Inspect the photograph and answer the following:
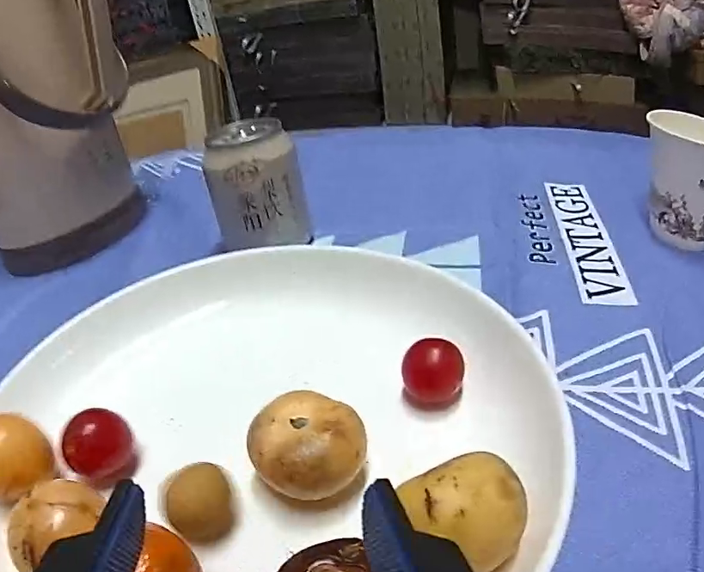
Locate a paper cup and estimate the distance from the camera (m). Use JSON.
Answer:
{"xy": [688, 178], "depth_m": 0.299}

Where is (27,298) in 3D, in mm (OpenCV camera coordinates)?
(-262, 4, 372)

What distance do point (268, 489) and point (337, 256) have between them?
134mm

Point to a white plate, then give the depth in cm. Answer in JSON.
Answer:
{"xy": [260, 304], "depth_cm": 28.7}

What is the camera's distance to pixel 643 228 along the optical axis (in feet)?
1.153

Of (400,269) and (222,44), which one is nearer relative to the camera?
(400,269)

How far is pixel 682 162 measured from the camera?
296 mm

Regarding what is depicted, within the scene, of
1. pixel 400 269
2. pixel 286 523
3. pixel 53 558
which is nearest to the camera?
pixel 53 558

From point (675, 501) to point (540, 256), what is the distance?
188 mm

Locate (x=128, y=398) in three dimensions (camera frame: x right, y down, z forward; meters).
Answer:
(-0.113, 0.056, 0.246)

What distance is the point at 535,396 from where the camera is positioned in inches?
7.61

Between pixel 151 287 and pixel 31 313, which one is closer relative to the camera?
pixel 151 287

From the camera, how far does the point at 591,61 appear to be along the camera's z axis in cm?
108.5

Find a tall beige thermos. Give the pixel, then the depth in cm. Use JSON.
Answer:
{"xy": [20, 80], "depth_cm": 33.6}

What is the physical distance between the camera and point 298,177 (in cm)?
35.6

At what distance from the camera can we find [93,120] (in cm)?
39.0

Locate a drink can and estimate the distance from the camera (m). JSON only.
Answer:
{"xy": [257, 182], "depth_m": 0.331}

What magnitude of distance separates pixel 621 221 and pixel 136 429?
356 millimetres

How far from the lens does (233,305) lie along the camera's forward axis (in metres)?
0.287

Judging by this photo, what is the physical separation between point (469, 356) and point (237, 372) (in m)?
0.114

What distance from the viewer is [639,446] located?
19.8 cm

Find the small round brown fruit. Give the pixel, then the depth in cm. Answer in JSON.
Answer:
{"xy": [198, 500], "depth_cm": 16.5}
